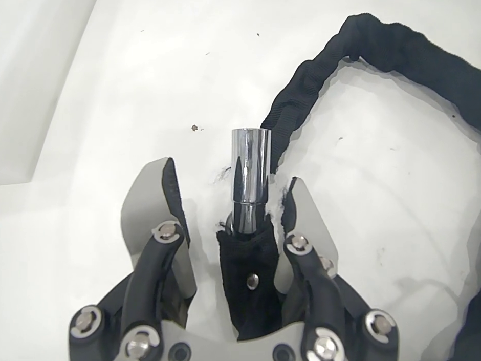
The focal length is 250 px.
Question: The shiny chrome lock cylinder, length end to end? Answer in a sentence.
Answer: It's about 5 cm long.

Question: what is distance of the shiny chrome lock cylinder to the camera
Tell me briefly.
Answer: 11 cm from the camera.

